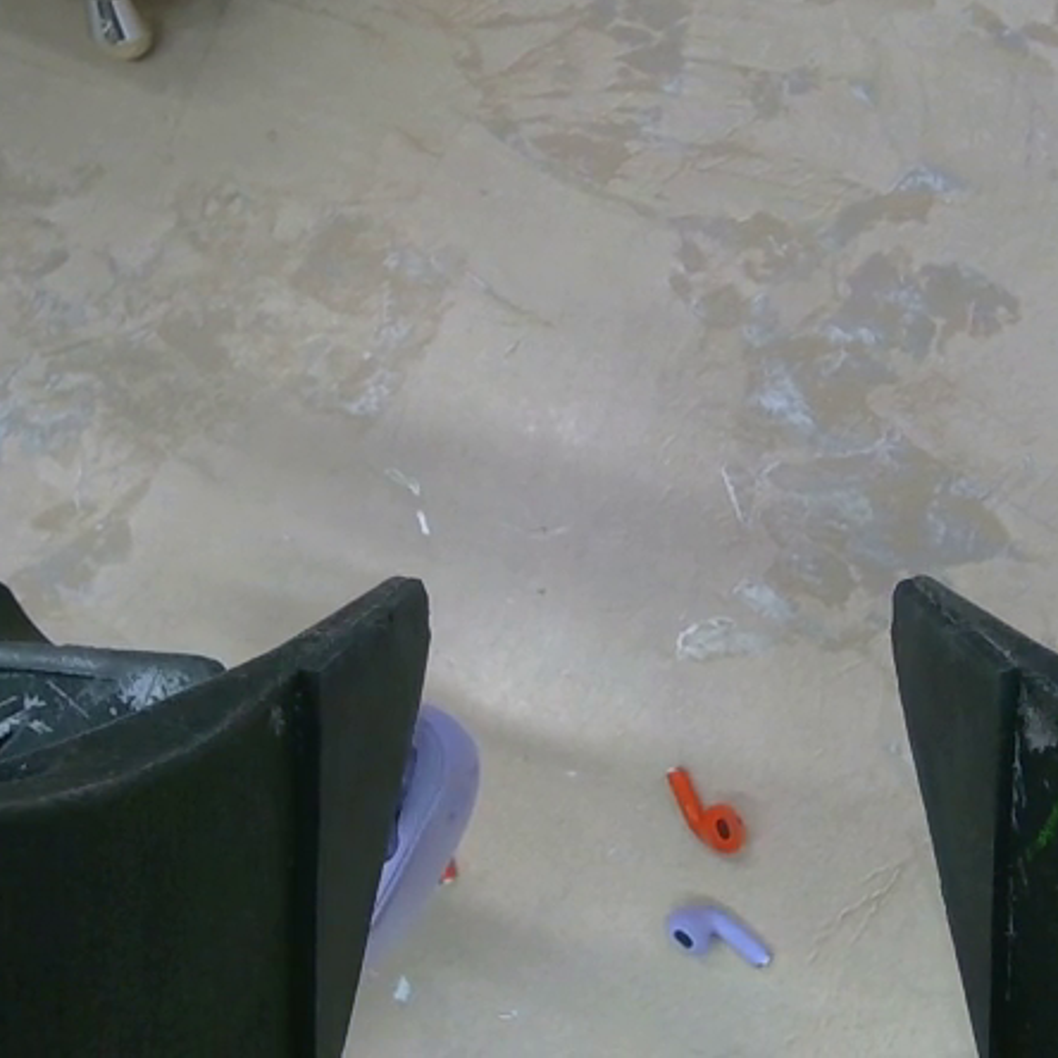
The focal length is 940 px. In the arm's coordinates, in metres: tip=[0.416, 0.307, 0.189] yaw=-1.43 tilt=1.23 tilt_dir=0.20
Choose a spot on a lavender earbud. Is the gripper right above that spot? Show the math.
Lavender earbud: at (694, 928)
Spot straight below the gripper: (754, 710)
Offset right in the image ≈ -0.021 m
Offset up in the image ≈ -0.067 m
Image right, in the arm's axes = (cos(yaw), sin(yaw)) = (cos(-1.43), sin(-1.43)) = (0.140, -0.990)
Image up, in the arm's axes = (-sin(yaw), cos(yaw)) = (0.990, 0.140)
Move = offset right × image right + offset up × image up = -0.021 × (0.140, -0.990) + (-0.067) × (0.990, 0.140) = (-0.069, 0.011) m
Goal = tip + move = (0.416, 0.307) + (-0.069, 0.011) = (0.347, 0.318) m
Length of the move = √((-0.069)² + 0.011²) = 0.070 m
Lined up (within 0.02 m)? 0.070 ≥ 0.02, so no
